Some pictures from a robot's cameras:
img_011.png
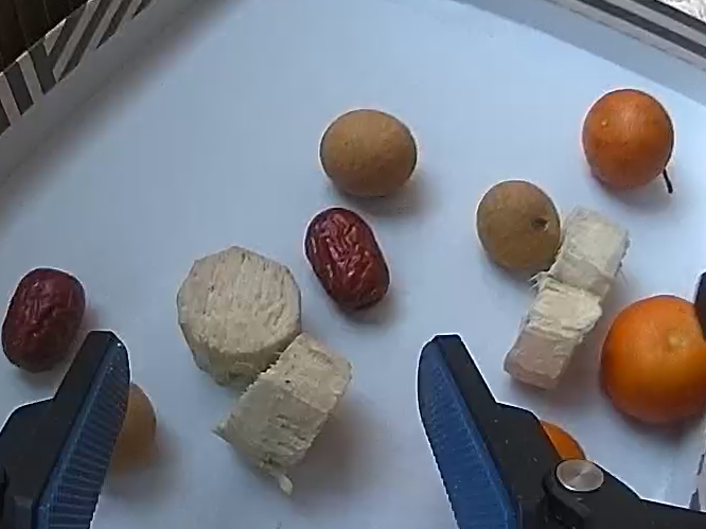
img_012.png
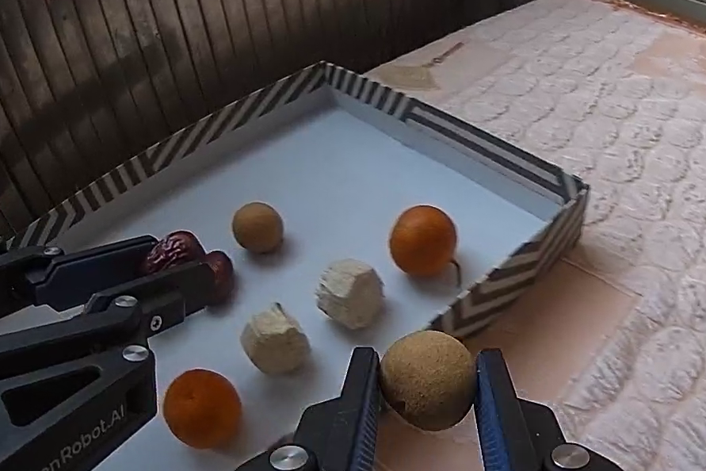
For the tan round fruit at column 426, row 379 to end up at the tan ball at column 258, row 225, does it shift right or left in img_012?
left
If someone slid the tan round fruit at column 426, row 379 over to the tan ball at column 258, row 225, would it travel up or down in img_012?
up
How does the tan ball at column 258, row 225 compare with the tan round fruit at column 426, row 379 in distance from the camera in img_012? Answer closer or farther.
farther
